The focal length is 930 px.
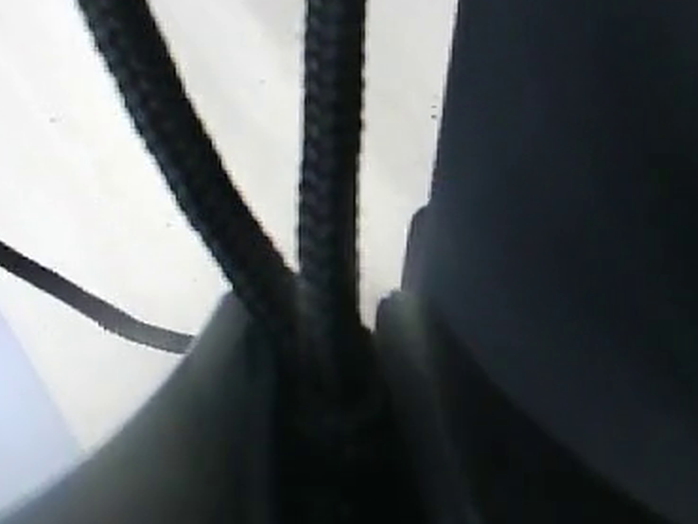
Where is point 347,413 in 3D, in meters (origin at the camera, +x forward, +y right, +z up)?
(0.103, 0.000, -0.016)

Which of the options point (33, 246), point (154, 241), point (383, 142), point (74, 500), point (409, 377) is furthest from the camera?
point (33, 246)

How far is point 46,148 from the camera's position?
1.378 feet

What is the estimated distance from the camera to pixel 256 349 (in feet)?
0.33

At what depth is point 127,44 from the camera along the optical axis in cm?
8.9

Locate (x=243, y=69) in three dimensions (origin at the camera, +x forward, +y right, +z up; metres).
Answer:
(0.286, -0.033, 0.060)

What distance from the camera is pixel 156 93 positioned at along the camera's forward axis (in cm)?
9.1

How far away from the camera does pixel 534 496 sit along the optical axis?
0.242 ft

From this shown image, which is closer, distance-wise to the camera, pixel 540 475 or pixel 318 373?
pixel 540 475

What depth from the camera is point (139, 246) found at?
1.257ft

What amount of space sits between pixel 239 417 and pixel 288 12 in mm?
193

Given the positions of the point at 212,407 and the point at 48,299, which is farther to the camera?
the point at 48,299

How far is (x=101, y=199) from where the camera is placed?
39.4 centimetres

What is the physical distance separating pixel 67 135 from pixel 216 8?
14.1 cm

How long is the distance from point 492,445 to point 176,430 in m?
0.03

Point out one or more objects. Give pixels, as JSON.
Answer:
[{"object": "case", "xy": [681, 123]}, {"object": "black cord", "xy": [331, 29]}]

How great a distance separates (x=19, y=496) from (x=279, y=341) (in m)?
0.43

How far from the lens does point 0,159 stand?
0.46 meters
